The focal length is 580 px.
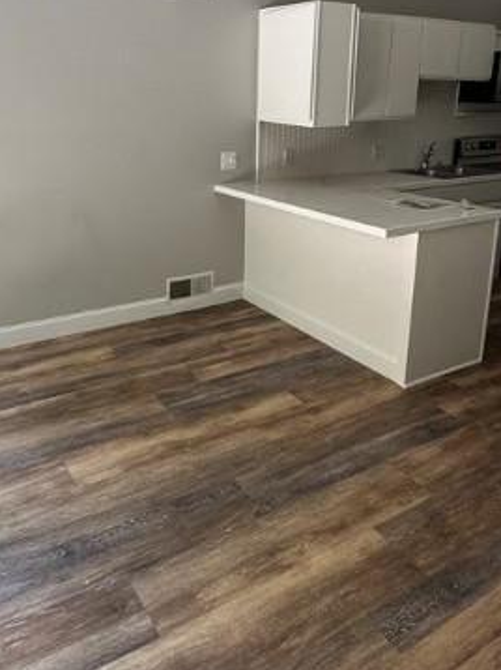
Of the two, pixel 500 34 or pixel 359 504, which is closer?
pixel 359 504

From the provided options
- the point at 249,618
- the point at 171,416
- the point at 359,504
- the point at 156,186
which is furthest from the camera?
the point at 156,186

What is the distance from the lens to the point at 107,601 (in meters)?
1.88

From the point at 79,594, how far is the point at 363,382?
67.5 inches

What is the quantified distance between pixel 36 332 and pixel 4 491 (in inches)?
50.4

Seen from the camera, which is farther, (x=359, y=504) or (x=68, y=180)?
(x=68, y=180)

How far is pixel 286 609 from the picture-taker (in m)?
1.90

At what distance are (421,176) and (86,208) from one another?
8.33 feet

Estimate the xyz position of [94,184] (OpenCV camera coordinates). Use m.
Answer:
(-0.92, -0.90, 3.21)

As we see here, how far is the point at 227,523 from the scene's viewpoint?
219cm

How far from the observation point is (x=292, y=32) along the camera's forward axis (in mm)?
3234

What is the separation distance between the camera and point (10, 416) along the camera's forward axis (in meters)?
2.70

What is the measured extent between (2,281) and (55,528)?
1.57 meters

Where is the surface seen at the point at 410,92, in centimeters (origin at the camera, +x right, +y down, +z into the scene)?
(112, -172, 391)

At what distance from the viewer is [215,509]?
7.37 ft

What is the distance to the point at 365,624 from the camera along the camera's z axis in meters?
1.87

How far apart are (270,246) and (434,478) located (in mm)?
1826

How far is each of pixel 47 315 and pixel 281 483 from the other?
177cm

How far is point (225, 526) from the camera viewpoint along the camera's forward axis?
2.17 metres

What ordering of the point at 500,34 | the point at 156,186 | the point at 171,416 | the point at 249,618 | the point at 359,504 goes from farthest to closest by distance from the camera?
1. the point at 500,34
2. the point at 156,186
3. the point at 171,416
4. the point at 359,504
5. the point at 249,618

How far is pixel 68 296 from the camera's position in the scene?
11.1ft

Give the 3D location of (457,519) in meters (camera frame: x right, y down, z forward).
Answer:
(0.72, 0.61, 2.27)

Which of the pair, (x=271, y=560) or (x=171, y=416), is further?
(x=171, y=416)
